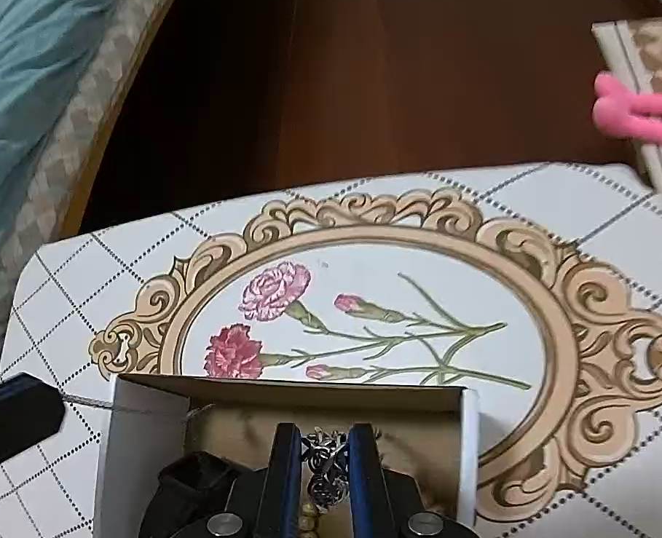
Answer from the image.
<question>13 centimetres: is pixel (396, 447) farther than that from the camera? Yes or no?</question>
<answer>yes</answer>
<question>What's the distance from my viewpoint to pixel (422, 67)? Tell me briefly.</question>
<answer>93.8 centimetres or so.</answer>
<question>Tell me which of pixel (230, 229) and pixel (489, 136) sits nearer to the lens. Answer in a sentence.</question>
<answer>Pretty sure it's pixel (230, 229).</answer>
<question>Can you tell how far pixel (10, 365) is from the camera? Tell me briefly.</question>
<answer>Around 34.7 centimetres.</answer>
